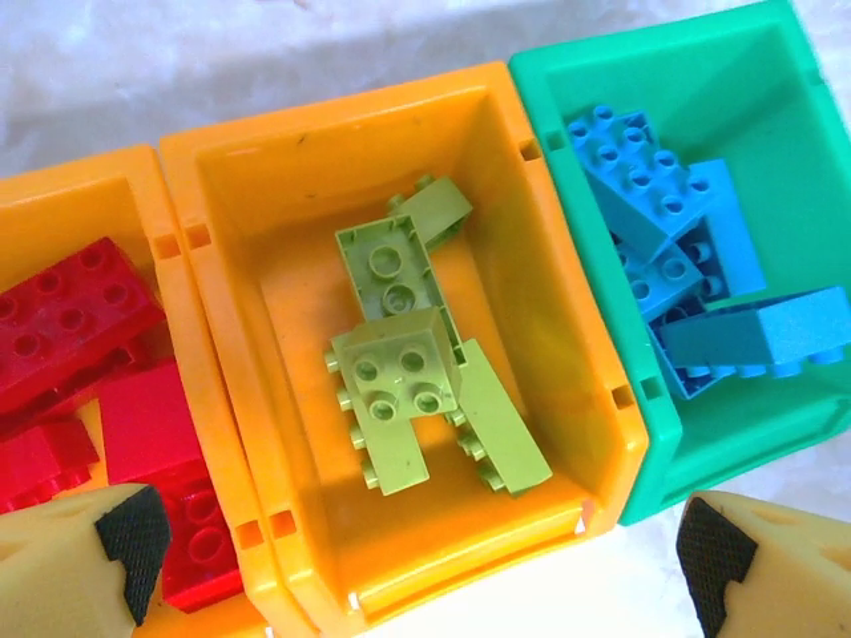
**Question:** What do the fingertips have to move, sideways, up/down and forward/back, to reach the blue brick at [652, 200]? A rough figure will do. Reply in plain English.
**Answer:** 9 cm right, 3 cm up and 13 cm forward to reach the blue brick at [652, 200].

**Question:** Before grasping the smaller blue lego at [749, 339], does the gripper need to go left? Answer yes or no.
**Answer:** no

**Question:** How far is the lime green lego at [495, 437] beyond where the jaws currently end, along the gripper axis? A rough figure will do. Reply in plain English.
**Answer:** 10 cm.

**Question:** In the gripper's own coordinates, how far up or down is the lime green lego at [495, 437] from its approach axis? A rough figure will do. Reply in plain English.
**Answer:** The up/down offset of the lime green lego at [495, 437] from the tool axis, in gripper coordinates, is 6 cm down.

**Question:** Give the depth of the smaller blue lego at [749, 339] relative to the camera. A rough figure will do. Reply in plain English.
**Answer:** It's roughly 18 cm from the lens.

